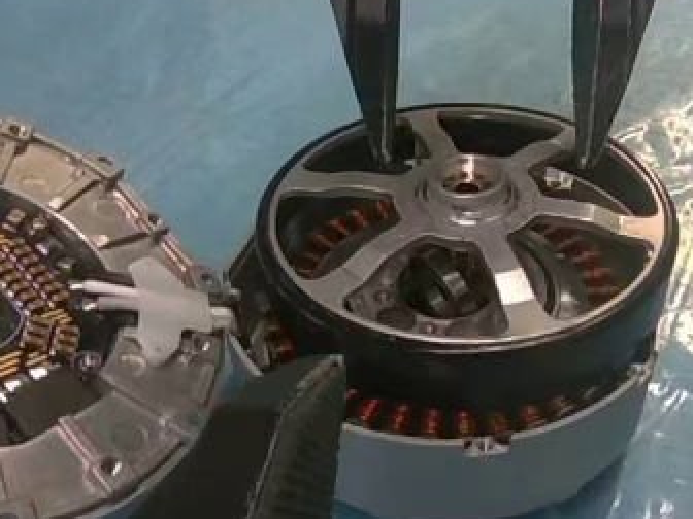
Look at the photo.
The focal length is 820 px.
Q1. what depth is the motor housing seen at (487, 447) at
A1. Looking through the camera, the motor housing seen at (487, 447) is about 5.5 in away.

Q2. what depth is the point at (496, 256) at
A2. Looking through the camera, the point at (496, 256) is about 6.1 in away.

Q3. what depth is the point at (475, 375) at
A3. Looking through the camera, the point at (475, 375) is about 5.5 in away.

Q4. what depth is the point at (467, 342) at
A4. Looking through the camera, the point at (467, 342) is about 5.4 in away.

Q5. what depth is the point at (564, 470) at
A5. Looking through the camera, the point at (564, 470) is about 5.8 in away.

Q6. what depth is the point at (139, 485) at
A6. Looking through the camera, the point at (139, 485) is about 5.3 in away.

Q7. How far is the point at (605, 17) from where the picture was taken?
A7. The range from the camera to the point at (605, 17) is 6.1 in.

